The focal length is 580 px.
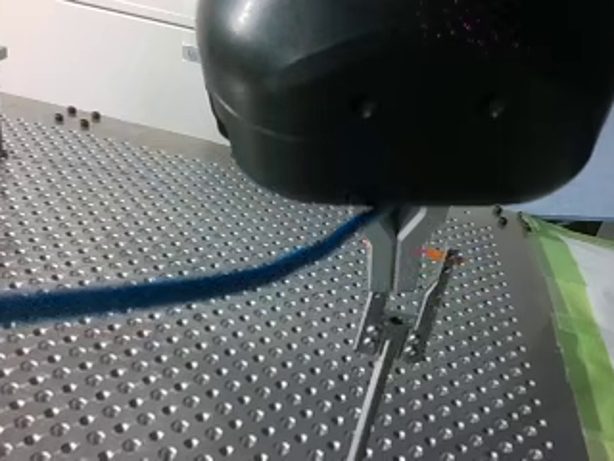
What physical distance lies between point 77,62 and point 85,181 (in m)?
0.69

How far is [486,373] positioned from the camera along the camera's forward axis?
1.392 feet

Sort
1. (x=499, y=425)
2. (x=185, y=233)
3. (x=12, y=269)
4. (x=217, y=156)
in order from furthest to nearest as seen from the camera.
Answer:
(x=217, y=156)
(x=185, y=233)
(x=12, y=269)
(x=499, y=425)

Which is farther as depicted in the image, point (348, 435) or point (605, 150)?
point (605, 150)

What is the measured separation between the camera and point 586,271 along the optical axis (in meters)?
0.60

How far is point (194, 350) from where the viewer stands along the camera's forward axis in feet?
1.30

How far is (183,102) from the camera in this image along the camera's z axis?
1.18 m

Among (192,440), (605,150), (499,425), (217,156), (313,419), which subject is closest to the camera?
(192,440)

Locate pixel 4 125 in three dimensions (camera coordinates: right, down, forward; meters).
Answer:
(-0.326, -0.113, 0.664)

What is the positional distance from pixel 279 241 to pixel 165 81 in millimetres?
732

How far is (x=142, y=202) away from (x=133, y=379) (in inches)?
9.31

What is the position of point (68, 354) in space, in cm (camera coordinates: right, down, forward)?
(-15.0, 7.8, 37.8)

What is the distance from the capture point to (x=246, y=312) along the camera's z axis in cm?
44.3

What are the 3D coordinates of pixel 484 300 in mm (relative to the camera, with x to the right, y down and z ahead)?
(160, 63, 513)

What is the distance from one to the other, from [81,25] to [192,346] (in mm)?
938

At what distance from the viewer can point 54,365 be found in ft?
1.20

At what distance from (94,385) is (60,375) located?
23mm

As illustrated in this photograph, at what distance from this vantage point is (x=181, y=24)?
112.1 cm

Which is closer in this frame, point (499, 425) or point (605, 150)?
point (499, 425)

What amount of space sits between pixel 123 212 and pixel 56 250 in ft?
0.27

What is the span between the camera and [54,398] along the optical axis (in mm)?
345

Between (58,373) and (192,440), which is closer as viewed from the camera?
(192,440)

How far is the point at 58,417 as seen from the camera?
1.094 ft
